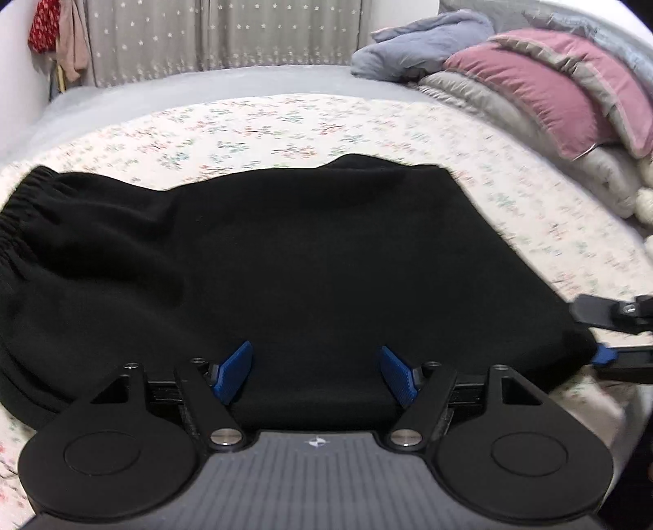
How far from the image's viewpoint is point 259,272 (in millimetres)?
159

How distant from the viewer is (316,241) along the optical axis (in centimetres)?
17.5

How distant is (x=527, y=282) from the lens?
166 mm

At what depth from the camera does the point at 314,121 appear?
429 millimetres

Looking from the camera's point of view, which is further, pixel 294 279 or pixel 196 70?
pixel 196 70

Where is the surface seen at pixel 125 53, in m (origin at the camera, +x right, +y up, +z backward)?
(-1.302, 1.512, -1.272)

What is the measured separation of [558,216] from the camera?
0.934 feet

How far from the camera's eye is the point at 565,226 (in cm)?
27.1

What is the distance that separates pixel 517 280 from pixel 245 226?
6.92 inches

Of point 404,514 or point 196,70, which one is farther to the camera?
point 196,70

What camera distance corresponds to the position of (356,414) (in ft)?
0.384

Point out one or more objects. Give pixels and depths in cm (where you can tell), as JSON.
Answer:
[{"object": "elastic waistband", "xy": [16, 212]}, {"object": "black pants", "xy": [285, 261], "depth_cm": 16.5}, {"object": "floral bedspread", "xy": [265, 126], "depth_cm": 40.4}, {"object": "blue blanket", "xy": [416, 44], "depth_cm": 76.7}]

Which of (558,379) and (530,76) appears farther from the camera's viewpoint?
(530,76)

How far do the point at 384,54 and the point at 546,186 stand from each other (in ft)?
2.378

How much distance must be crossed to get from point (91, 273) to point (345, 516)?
6.82 inches

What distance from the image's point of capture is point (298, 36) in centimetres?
163.7

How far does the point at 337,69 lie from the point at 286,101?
73.2 centimetres

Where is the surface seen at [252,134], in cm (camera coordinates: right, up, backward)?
(-9.3, 20.1, -37.9)
